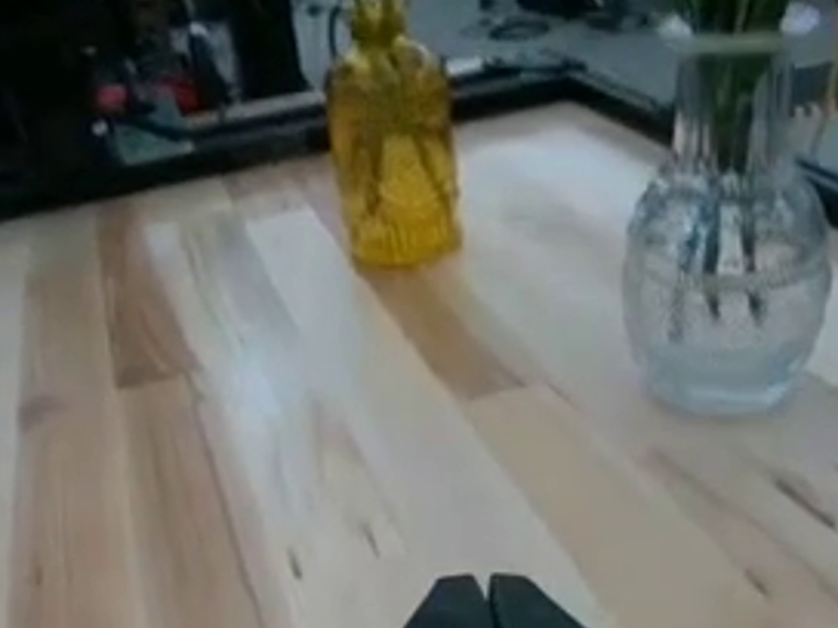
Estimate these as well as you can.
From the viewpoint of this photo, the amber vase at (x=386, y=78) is 19.5 inches away.
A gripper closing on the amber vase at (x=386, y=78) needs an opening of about 2.5 inches.
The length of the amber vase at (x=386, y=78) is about 5.2 inches.
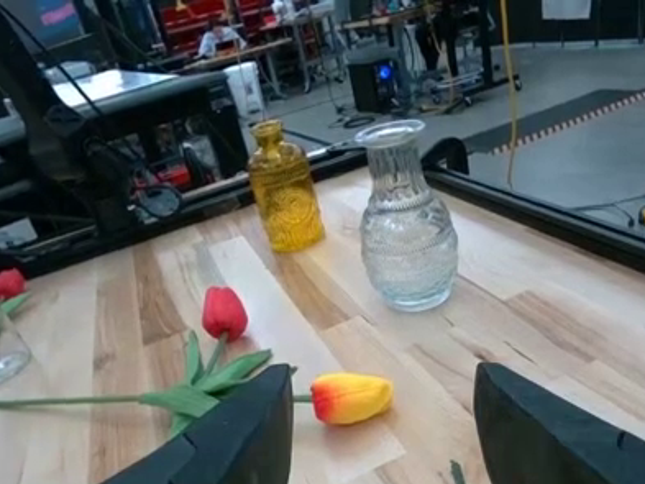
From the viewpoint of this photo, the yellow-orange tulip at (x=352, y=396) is 11.9 inches away.
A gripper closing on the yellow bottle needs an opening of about 2.4 inches.
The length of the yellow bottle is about 5.1 inches.
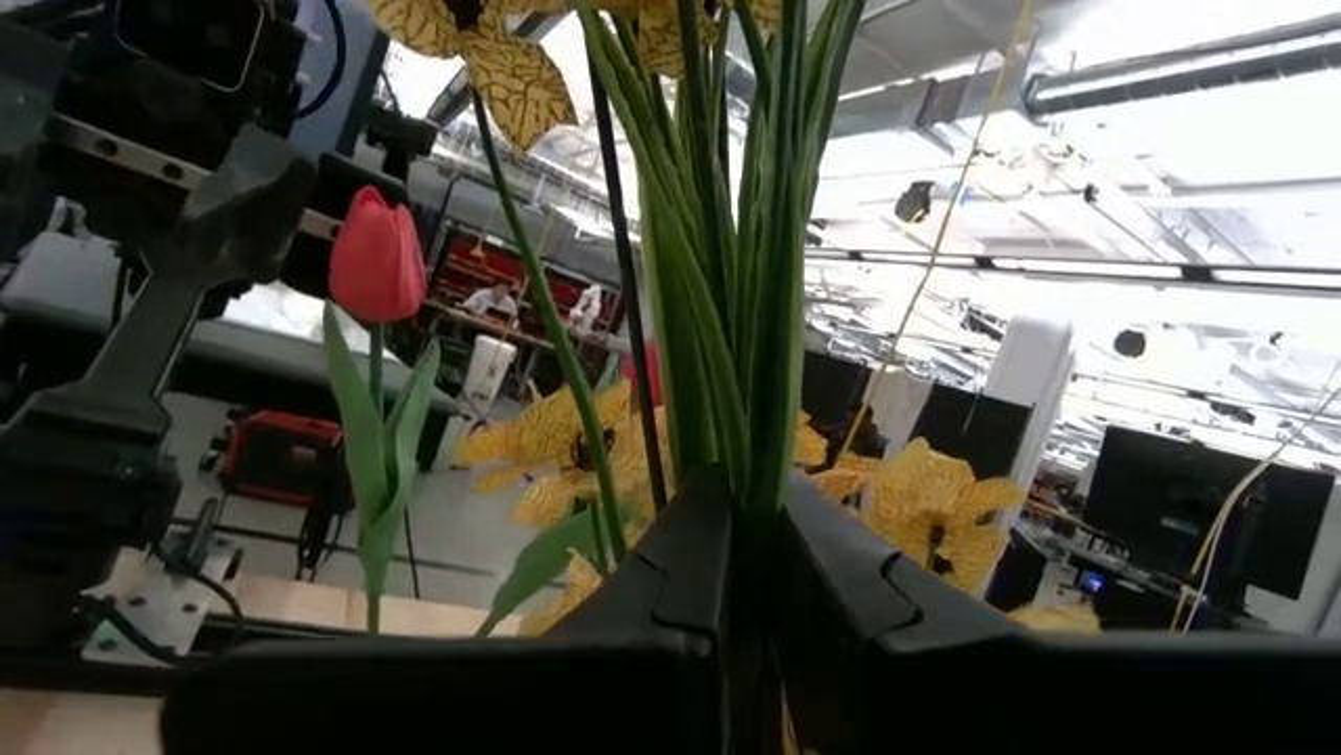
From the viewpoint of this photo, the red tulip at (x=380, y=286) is 9.7 inches away.
